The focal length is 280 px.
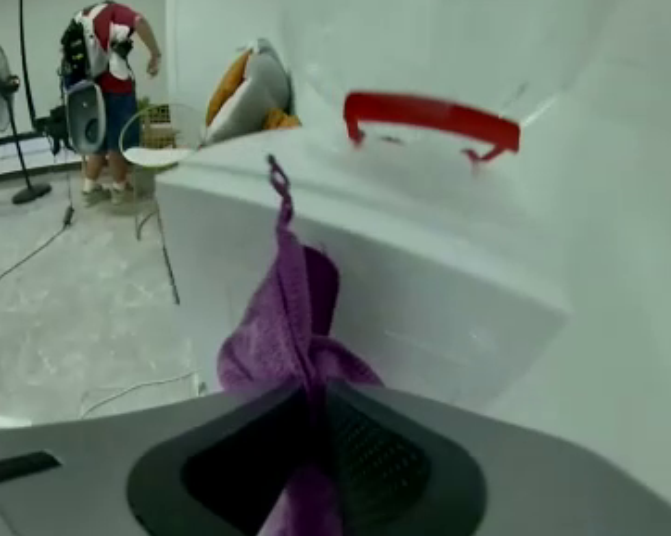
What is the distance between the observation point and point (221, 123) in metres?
1.548

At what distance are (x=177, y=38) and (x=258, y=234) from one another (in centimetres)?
327.8

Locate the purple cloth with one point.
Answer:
(295, 332)

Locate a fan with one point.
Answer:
(6, 110)

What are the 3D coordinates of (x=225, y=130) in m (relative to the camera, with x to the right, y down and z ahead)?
(-0.703, -0.872, 1.568)

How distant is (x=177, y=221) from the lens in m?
0.189

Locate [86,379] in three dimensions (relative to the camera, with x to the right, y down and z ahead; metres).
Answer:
(-0.940, 0.446, 0.807)

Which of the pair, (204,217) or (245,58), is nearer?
(204,217)

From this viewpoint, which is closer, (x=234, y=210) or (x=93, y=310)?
(x=234, y=210)

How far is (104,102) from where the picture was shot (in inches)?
51.03

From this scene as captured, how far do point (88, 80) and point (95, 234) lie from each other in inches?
40.16

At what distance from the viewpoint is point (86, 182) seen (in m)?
1.671

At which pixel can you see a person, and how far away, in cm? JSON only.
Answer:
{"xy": [110, 80], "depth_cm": 123.8}

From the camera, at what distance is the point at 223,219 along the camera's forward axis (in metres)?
0.168

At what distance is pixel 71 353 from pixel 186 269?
1212 mm

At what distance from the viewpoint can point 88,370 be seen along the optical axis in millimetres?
836

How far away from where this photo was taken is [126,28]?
3.575ft

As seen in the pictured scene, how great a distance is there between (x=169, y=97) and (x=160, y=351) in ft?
9.095

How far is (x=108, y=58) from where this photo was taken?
1.152m

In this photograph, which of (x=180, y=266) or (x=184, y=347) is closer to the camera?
(x=180, y=266)
